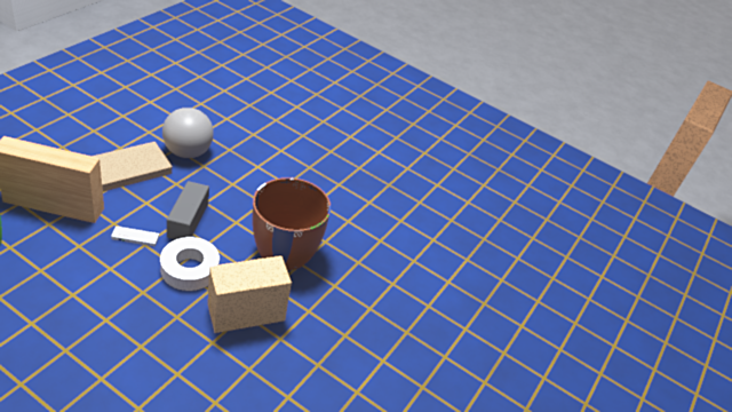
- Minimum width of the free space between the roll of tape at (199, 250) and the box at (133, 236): 2 centimeters
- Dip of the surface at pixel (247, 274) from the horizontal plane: 0 degrees
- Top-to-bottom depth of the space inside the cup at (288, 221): 8 centimeters
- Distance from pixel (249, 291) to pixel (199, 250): 12 centimeters
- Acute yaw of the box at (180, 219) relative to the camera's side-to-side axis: 81 degrees
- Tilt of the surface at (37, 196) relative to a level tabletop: 90 degrees
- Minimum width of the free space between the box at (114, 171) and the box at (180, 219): 5 centimeters
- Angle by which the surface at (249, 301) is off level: 90 degrees
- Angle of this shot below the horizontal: 42 degrees
